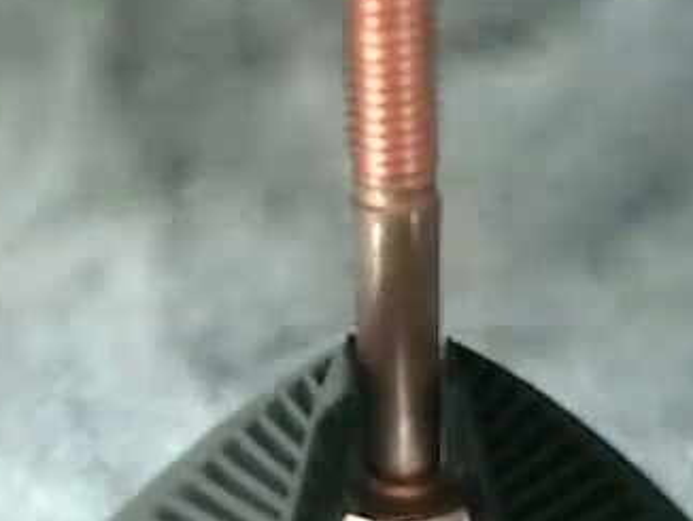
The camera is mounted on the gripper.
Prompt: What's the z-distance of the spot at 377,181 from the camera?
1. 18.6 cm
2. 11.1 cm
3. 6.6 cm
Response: 2

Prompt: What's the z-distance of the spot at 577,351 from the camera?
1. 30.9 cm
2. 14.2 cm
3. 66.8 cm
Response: 2

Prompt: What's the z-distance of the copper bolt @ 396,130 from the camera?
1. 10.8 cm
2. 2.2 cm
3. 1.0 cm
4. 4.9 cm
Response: 1

